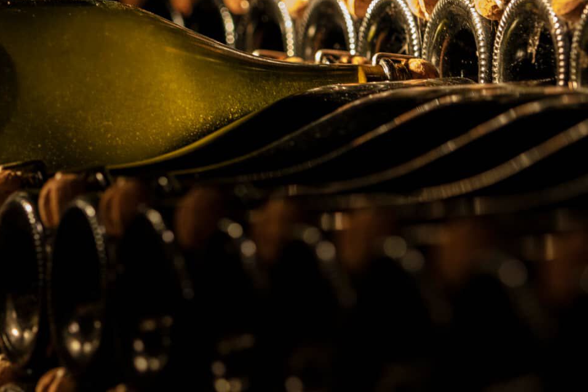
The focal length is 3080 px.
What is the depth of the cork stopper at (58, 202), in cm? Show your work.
Edges: (81, 174), (42, 224)
True span ~ 2.7 cm
Span in the image = sqrt((81 - 42)**2 + (224 - 174)**2) = 63 px
Distance from the camera = focal length * true span / span in the image = 3080 * 2.7 / 63 = 132.0 cm
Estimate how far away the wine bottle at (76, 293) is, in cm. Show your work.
Edges: (77, 197), (85, 390)
True span ~ 8.2 cm
Span in the image = sqrt((85 - 77)**2 + (390 - 197)**2) = 193 px
Distance from the camera = focal length * true span / span in the image = 3080 * 8.2 / 193 = 130.9 cm
